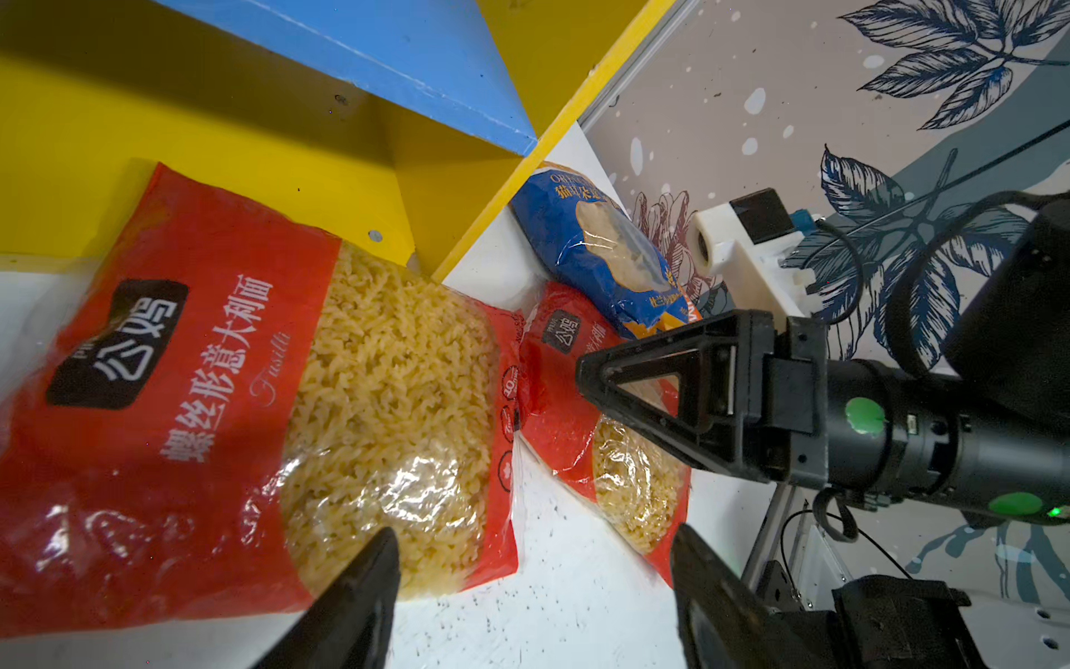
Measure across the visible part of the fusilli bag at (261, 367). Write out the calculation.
Physical size ≈ 17.3 cm
Edge pixels: (261, 205), (261, 612)
Size in pixels = 612 − 205 = 407 px
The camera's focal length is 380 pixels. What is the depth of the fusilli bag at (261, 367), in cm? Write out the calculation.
Distance from the camera = focal length × physical size ÷ size in pixels = 380 × 17.3 ÷ 407 = 16.2 cm
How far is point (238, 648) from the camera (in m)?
0.15
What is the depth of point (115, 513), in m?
0.12
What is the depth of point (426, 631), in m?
0.19
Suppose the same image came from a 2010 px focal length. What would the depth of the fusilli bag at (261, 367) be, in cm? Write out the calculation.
Distance from the camera = focal length × physical size ÷ size in pixels = 2010 × 17.3 ÷ 407 = 85.4 cm
